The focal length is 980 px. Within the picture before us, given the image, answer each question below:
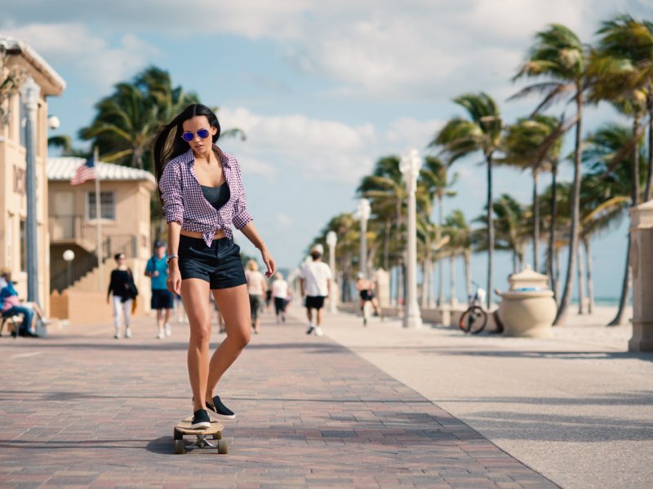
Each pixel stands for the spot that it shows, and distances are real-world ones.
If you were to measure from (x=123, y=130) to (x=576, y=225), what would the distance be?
3315 centimetres

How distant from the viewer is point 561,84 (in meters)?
31.0

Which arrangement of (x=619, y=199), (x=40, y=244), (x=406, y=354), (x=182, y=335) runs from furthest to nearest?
(x=619, y=199)
(x=40, y=244)
(x=182, y=335)
(x=406, y=354)

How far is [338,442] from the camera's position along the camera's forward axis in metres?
6.19

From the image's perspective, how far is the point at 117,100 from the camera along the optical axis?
58.5 meters

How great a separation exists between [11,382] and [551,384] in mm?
5518

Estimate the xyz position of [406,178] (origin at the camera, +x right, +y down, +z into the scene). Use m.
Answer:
(2.28, -1.88, 28.05)

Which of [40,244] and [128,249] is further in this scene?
[128,249]

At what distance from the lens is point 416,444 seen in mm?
6106

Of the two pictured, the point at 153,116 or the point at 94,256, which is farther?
the point at 153,116

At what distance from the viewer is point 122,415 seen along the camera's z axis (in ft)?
24.4

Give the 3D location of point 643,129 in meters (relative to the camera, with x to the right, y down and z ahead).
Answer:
(9.21, -3.33, 28.32)

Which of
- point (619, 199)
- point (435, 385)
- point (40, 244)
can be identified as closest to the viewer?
point (435, 385)

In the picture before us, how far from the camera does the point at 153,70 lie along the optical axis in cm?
6057

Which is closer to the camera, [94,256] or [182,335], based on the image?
[182,335]

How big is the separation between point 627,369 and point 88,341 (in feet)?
34.7

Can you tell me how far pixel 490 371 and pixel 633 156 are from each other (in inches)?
916

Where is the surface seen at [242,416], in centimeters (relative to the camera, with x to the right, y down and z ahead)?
(-64, 131, 743)

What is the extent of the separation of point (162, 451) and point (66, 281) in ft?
133

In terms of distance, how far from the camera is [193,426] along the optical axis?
5.66 m

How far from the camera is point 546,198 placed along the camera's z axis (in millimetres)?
66034

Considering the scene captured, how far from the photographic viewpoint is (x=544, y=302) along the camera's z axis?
2042 centimetres

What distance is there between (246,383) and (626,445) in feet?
15.9
